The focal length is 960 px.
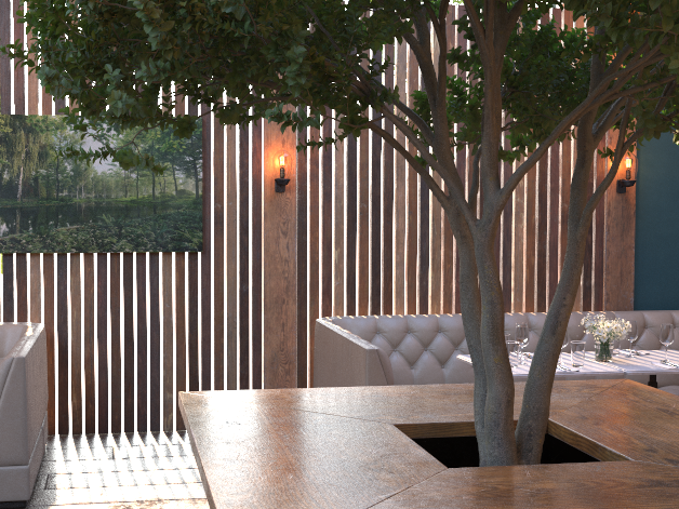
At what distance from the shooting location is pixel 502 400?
2720 mm

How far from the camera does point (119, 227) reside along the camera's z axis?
6.87m

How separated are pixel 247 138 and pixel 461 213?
4397 millimetres

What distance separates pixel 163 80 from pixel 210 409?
48.4 inches

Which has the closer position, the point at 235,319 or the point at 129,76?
the point at 129,76

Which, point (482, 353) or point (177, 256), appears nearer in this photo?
point (482, 353)

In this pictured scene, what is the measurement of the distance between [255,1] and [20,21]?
0.79 m

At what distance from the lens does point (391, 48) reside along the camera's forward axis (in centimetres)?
734

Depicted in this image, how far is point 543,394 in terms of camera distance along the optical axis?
9.20 ft

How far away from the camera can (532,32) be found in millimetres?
3739

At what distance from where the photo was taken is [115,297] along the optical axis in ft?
22.8

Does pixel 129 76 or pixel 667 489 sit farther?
pixel 129 76

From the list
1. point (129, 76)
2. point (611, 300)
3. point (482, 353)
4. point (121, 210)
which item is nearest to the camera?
point (129, 76)

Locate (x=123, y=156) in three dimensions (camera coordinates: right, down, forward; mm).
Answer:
(-727, -332, 3182)

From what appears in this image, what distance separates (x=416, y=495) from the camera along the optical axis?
7.44ft

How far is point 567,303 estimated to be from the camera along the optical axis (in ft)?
9.20

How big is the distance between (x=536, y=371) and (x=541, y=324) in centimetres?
477

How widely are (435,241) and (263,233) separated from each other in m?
1.34

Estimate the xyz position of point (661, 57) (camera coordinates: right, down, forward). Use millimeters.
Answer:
(762, -468, 2345)

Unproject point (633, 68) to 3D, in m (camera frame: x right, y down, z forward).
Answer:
(0.68, -0.44, 2.30)

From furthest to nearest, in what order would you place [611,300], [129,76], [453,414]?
[611,300]
[453,414]
[129,76]

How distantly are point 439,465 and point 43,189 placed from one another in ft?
16.2

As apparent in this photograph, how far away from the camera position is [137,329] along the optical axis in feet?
23.0
